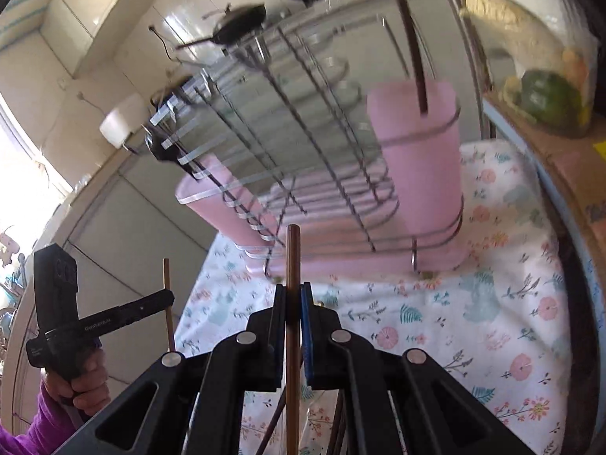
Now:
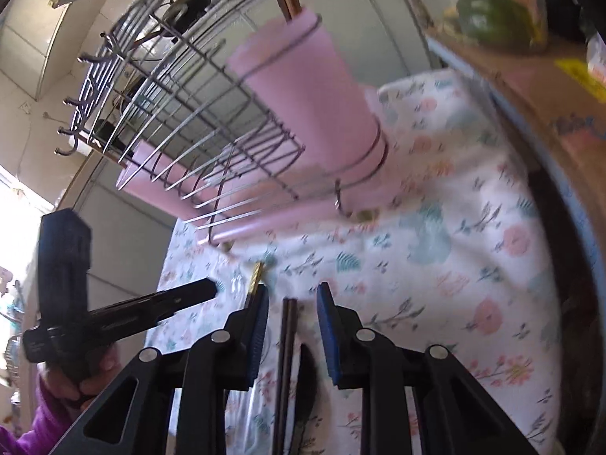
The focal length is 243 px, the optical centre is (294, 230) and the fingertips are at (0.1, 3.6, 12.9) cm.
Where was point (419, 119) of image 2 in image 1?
[480, 188]
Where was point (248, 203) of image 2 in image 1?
[319, 245]
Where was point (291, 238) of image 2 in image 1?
[355, 284]
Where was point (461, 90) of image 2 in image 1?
[518, 167]
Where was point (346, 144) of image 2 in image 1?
[439, 216]
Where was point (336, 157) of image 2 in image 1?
[427, 222]
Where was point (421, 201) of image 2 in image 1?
[477, 267]
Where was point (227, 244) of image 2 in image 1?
[279, 277]
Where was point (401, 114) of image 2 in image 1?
[464, 180]
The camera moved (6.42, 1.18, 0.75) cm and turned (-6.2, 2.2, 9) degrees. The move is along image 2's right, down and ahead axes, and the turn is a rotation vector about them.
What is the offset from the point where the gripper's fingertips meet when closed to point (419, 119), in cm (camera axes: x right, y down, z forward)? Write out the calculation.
In image 1: (480, 188)
Lens distortion: too large to triangulate
Depth ≈ 20.9 cm
Right of the camera ≈ 13.0 cm
Down from the camera ≈ -11.6 cm
From the fingertips = (right, down, depth) - fingertips = (13.0, -11.6, 20.9) - (0.1, 3.6, 12.9) = (12.9, -15.2, 8.0) cm
If I closed now, would that point be between the fingertips? no
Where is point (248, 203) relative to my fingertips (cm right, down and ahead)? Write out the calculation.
In image 1: (319, 245)
Lens distortion: small
Corrected for the turn = (319, 245) rotated by (6.2, -2.2, -9) degrees = (310, 215)
Parallax in x = 310 - 248 = 62 px
Pixels from centre = 310 - 294 = 16 px
Depth = (focal length * move right - pixels from centre * move ahead) / parallax = (243 * 6.42 - 16 * 0.75) / 62 = (1560.06 - 12) / 62 = 1548.06 / 62 = 25.0 cm
Right of the camera = (x - centre x) * depth / focal length = (248 - 294) * 25.0 / 243 = -4.7 cm
Down from the camera = (y - centre y) * depth / focal length = (203 - 230) * 25.0 / 243 = -2.8 cm
From the fingertips = (right, down, depth) - fingertips = (-4.7, -2.8, 25.0) - (0.1, 3.6, 12.9) = (-4.8, -6.4, 12.1) cm
If I closed now, would that point be between the fingertips? no
